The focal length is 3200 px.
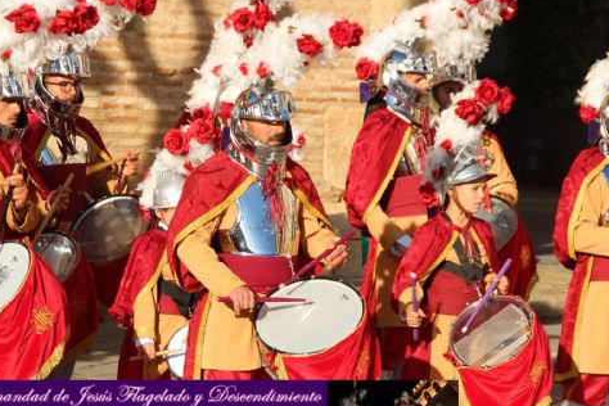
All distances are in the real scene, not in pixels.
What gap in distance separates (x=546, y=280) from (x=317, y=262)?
12354mm

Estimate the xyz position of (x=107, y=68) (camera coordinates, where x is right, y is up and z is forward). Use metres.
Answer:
(-1.49, 1.01, 24.12)

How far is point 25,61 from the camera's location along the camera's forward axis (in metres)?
16.3

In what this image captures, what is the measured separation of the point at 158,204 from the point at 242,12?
4.23 ft

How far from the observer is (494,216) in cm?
1687

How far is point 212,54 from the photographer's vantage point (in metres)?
16.7

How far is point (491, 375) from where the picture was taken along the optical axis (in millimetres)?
12990

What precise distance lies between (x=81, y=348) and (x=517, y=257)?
107 inches

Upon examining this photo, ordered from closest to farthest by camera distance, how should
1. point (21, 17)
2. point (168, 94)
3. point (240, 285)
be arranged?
point (240, 285), point (21, 17), point (168, 94)

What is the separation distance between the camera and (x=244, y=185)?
13.5 m

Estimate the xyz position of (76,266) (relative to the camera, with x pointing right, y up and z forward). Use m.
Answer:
(-1.11, -0.31, 15.51)

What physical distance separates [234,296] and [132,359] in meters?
1.98

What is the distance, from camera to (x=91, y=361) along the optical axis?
767 inches

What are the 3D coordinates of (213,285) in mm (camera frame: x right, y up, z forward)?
(-365, -334, 12899)

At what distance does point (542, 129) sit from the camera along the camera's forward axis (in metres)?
40.3

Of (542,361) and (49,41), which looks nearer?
(542,361)

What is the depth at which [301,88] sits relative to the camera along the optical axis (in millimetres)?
25379

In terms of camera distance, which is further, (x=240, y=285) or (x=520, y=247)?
(x=520, y=247)

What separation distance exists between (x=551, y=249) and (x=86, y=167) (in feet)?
39.1

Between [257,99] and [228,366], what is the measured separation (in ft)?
3.82

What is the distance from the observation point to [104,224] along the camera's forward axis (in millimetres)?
16648

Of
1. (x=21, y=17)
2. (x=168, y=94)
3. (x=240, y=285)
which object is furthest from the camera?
(x=168, y=94)
